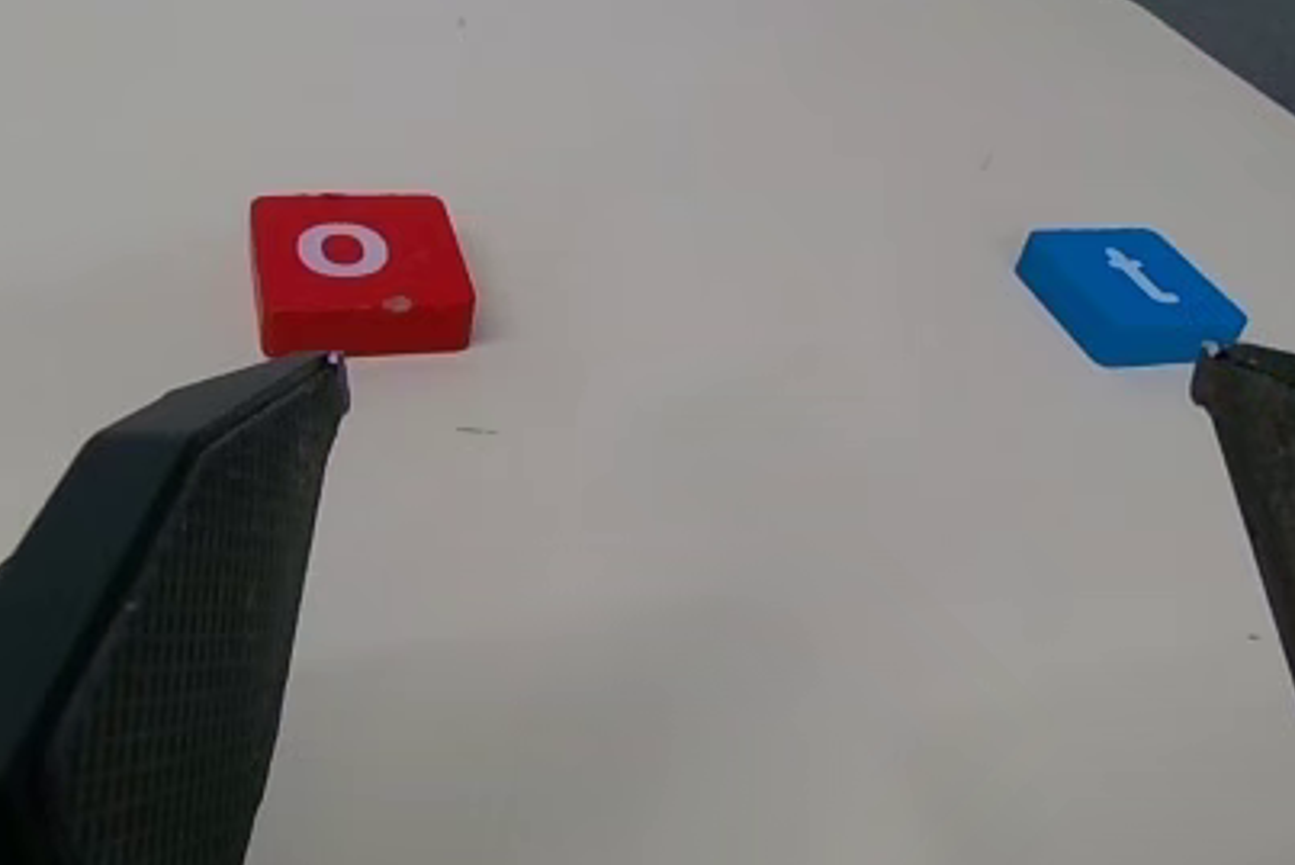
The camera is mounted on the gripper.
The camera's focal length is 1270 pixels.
Width across the red block seen at (358, 274), please.
34 mm
For this image, determine the depth of the red block seen at (358, 274).
204 mm
